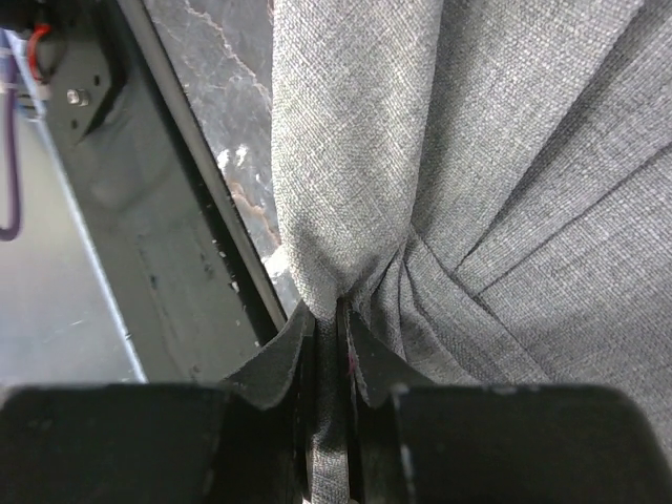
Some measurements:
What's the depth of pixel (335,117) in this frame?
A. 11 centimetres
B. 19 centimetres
A

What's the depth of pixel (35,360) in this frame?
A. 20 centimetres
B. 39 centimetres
B

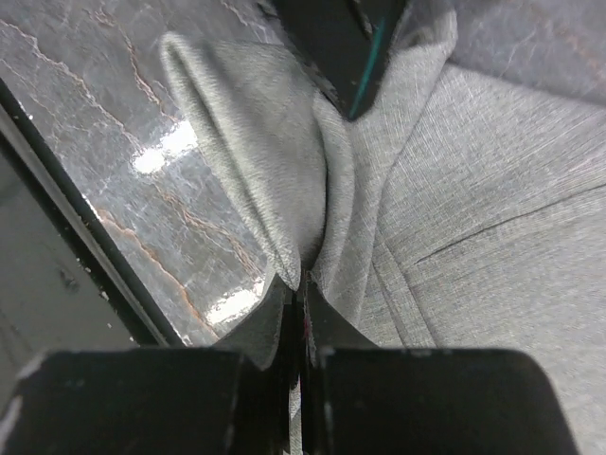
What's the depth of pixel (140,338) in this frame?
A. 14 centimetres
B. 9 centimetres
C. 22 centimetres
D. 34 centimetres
C

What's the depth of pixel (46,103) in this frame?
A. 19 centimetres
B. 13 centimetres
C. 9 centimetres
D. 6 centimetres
A

